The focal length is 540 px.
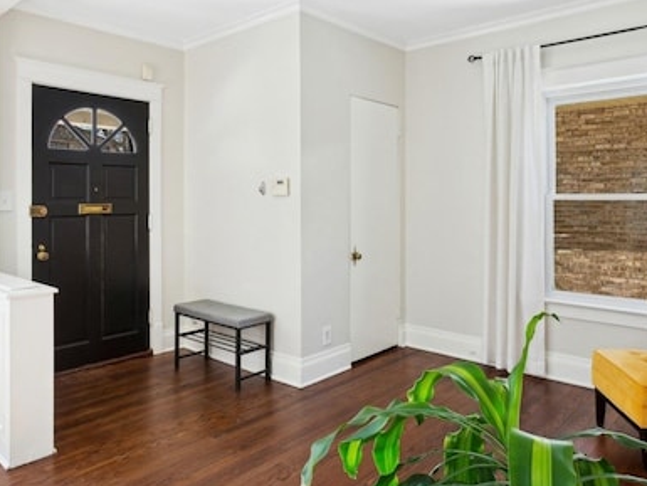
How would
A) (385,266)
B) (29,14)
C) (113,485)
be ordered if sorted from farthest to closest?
(385,266) > (29,14) > (113,485)

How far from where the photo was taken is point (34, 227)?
3921 millimetres

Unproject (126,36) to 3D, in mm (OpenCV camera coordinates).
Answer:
(-1582, -1671, 4306)

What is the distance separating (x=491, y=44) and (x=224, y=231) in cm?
260

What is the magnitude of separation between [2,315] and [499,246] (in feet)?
10.6

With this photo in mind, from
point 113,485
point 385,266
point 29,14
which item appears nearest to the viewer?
point 113,485

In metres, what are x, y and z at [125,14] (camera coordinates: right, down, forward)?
(-1.46, -1.69, 3.94)

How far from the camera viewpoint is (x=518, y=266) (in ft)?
13.2

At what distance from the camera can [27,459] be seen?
2810 millimetres

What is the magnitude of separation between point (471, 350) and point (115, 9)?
12.4 feet

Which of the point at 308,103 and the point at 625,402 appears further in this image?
the point at 308,103

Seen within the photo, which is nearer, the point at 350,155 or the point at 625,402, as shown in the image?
the point at 625,402

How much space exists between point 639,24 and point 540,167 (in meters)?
1.11

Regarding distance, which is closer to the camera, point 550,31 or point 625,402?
point 625,402

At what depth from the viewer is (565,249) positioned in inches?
160

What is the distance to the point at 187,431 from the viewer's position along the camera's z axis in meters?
3.18

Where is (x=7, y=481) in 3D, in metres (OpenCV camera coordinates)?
(-1.46, 1.10, 2.63)

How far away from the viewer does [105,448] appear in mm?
2978

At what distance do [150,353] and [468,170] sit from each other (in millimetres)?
3024

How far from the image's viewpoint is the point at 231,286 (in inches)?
174

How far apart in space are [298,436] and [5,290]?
1.71 metres

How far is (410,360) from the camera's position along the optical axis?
4.51 m

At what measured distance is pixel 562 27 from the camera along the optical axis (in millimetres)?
3815
